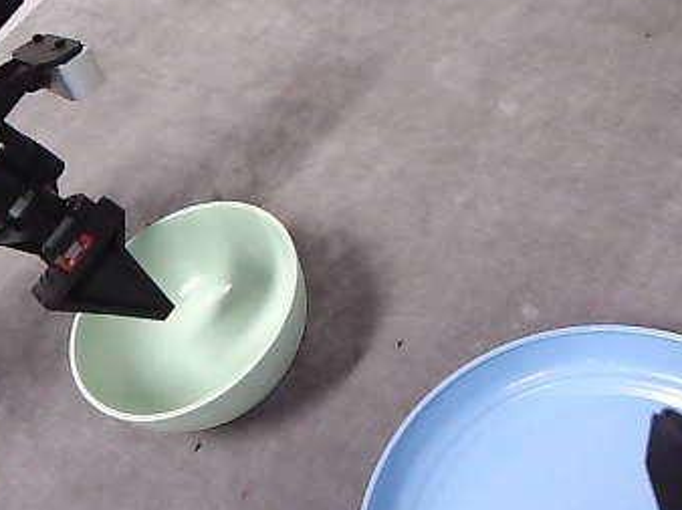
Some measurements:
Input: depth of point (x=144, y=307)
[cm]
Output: 48.1 cm
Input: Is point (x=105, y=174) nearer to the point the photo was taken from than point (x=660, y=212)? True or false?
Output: false
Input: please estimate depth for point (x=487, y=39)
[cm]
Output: 59.9 cm
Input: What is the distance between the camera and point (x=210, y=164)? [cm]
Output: 62.8 cm
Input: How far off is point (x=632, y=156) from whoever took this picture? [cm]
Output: 49.8 cm
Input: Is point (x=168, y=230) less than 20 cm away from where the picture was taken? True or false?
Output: false
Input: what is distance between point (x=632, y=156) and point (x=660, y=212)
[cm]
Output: 4.3 cm
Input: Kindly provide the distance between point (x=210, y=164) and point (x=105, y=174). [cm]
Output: 9.2 cm
